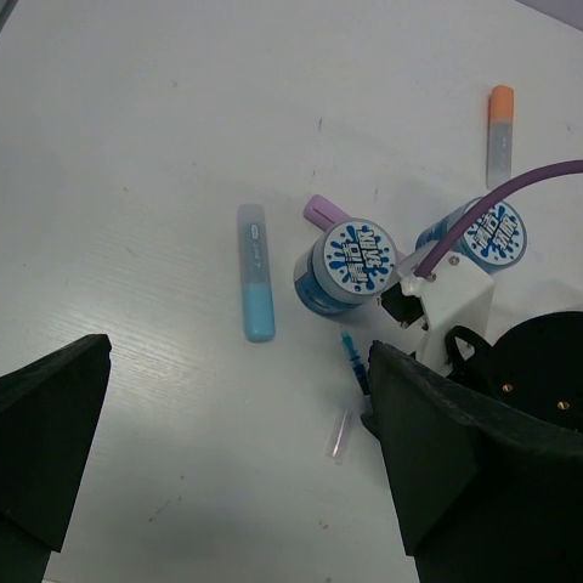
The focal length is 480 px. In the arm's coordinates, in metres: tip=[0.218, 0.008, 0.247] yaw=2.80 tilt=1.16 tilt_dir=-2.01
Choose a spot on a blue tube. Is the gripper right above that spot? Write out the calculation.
Blue tube: at (255, 290)
Spot straight below the gripper: (180, 395)
Offset right in the picture ≈ 0.056 m
Offset up in the picture ≈ 0.085 m
Picture right, in the arm's axes = (cos(yaw), sin(yaw)) = (cos(2.80), sin(2.80)) = (-0.942, 0.335)
Picture up, in the arm's axes = (-sin(yaw), cos(yaw)) = (-0.335, -0.942)
Move = offset right * picture right + offset up * picture up = 0.056 * (-0.942, 0.335) + 0.085 * (-0.335, -0.942) = (-0.081, -0.061) m
Target = tip + move = (0.218, 0.008) + (-0.081, -0.061) = (0.137, -0.053) m
Distance to move = sqrt((-0.081)^2 + (-0.061)^2) = 0.101 m
Lined up (within 0.02 m)? 0.101 >= 0.02, so no
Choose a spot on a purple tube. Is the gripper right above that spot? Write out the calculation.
Purple tube: at (322, 209)
Spot straight below the gripper: (180, 395)
Offset right in the picture ≈ 0.116 m
Offset up in the picture ≈ 0.163 m
Picture right, in the arm's axes = (cos(yaw), sin(yaw)) = (cos(2.80), sin(2.80)) = (-0.942, 0.335)
Picture up, in the arm's axes = (-sin(yaw), cos(yaw)) = (-0.335, -0.942)
Move = offset right * picture right + offset up * picture up = 0.116 * (-0.942, 0.335) + 0.163 * (-0.335, -0.942) = (-0.164, -0.115) m
Target = tip + move = (0.218, 0.008) + (-0.164, -0.115) = (0.054, -0.107) m
Distance to move = sqrt((-0.164)^2 + (-0.115)^2) = 0.200 m
Lined up (within 0.02 m)? 0.200 >= 0.02, so no
